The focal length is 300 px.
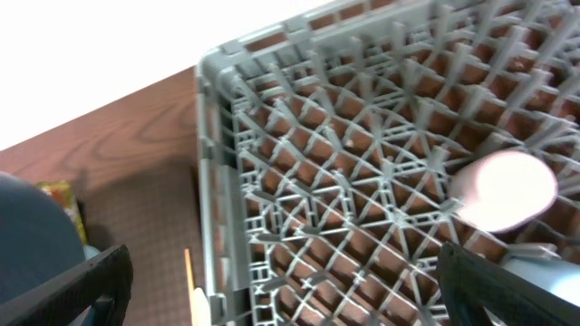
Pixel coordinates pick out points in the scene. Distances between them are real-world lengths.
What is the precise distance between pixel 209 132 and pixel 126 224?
24.9 cm

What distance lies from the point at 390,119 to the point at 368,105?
3.5 centimetres

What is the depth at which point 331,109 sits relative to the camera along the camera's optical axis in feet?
1.36

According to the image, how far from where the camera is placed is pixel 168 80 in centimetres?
56.2

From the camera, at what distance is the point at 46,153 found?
62.1cm

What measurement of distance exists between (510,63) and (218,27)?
0.42m

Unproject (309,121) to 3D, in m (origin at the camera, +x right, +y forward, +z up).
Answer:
(0.033, 0.435, 0.058)

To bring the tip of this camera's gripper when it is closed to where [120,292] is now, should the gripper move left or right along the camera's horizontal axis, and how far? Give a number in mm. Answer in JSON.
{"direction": "left", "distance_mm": 43}

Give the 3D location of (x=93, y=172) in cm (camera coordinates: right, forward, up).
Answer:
(-37.2, 56.1, -2.1)

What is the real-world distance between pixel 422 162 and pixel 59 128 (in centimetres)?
71.6

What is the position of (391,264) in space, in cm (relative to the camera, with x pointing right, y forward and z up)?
(12.5, 35.2, -12.4)

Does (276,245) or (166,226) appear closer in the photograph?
(276,245)

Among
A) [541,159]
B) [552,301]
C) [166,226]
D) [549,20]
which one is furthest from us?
[166,226]

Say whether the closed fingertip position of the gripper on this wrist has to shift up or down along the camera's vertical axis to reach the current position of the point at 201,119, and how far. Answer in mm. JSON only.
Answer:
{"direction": "up", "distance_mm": 90}

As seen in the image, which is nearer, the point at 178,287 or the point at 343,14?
the point at 343,14

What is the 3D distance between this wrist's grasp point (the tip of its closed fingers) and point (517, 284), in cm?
6.0

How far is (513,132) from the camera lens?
0.34 metres

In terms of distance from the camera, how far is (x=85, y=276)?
6.8cm

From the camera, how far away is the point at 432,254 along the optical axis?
0.34 m

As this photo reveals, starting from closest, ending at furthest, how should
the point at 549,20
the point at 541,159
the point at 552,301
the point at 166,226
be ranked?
1. the point at 552,301
2. the point at 541,159
3. the point at 549,20
4. the point at 166,226

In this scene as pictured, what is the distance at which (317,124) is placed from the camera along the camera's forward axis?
0.43 metres

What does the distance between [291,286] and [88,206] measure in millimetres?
417

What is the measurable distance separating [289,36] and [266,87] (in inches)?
3.60

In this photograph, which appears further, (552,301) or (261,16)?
(261,16)

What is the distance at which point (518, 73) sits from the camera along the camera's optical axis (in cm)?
35.5

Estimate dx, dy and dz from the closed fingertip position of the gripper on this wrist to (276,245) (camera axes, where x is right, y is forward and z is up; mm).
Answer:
(-14, 310, -82)

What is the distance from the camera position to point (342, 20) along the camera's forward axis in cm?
39.2
